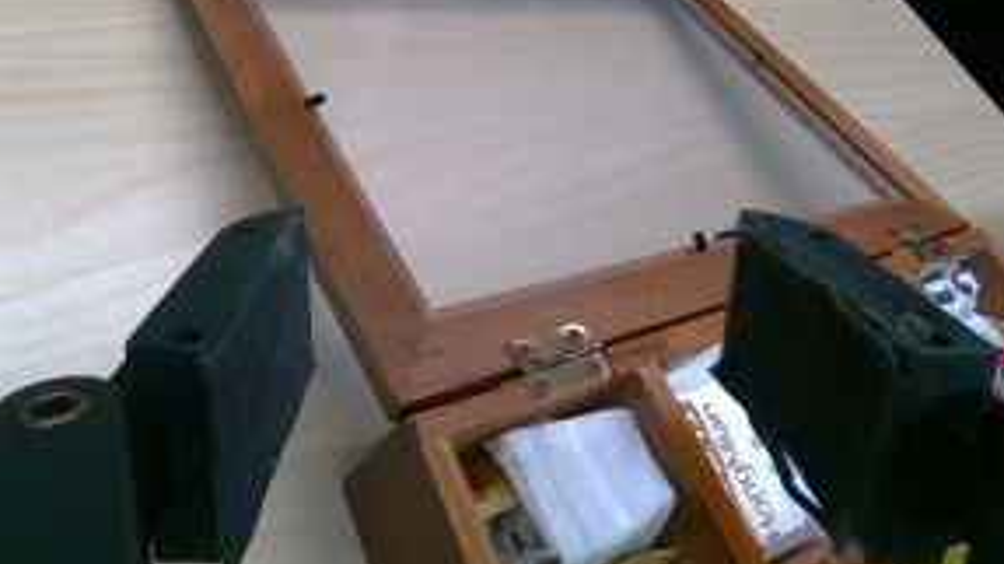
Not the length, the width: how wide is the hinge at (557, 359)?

The hinge at (557, 359) measures 0.6 inches across.

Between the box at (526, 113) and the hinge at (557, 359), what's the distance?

The distance from the box at (526, 113) to the hinge at (557, 359) is 5.7 inches.

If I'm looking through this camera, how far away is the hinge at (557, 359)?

From the look of it, the hinge at (557, 359) is 7.1 inches from the camera.

